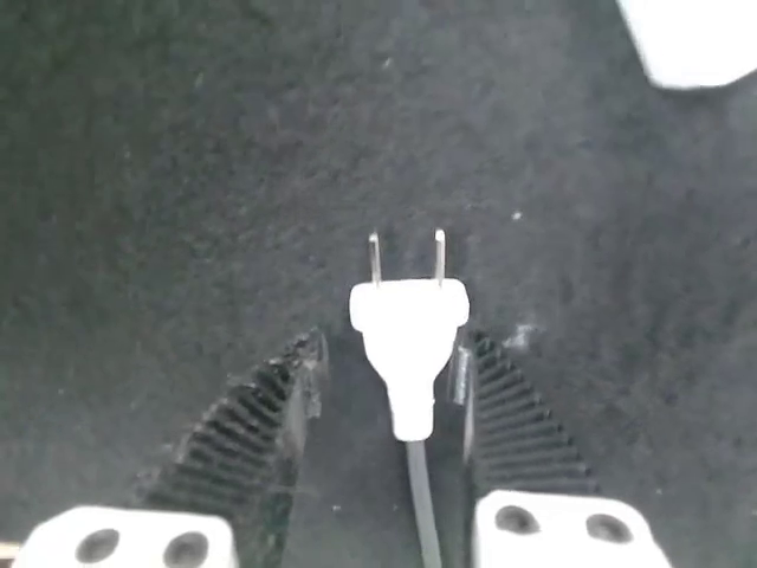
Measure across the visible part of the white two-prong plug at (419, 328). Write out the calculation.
True size ≈ 2.4 cm
Endpoints: (365, 349), (469, 309)
Size in pixels = √((469 − 365)² + (349 − 309)²) = 111 px
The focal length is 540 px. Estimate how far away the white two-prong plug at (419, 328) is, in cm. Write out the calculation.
Distance = focal length × true size / size in pixels = 540 × 2.4 / 111 = 11.7 cm
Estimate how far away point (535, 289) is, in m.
0.120
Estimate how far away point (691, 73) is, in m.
0.094
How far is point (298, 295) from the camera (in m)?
0.118
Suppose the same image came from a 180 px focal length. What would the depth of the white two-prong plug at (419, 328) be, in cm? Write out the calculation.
Distance = focal length × true size / size in pixels = 180 × 2.4 / 111 = 3.9 cm
